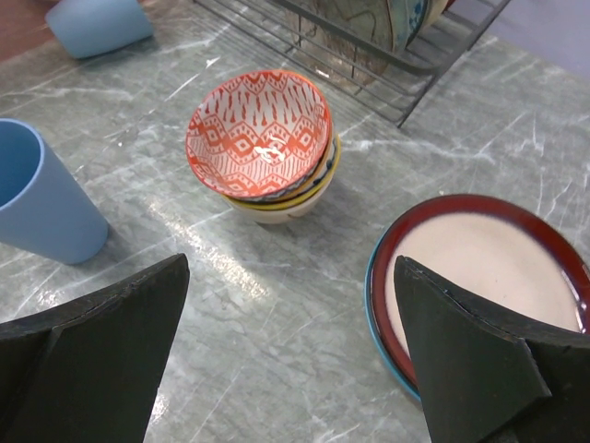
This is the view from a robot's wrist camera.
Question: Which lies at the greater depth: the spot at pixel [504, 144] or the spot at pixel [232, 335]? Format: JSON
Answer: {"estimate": "spot at pixel [504, 144]"}

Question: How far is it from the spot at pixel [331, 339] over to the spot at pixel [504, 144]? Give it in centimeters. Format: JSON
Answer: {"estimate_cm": 30.6}

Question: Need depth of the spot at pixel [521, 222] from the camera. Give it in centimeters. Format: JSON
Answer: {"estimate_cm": 35.2}

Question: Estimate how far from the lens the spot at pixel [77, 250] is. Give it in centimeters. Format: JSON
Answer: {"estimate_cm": 33.6}

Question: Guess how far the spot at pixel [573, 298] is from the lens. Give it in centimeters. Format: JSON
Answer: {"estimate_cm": 32.3}

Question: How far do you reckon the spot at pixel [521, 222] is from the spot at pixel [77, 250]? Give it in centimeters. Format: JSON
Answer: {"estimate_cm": 42.5}

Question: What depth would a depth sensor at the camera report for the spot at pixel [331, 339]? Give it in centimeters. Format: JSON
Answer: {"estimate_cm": 32.9}

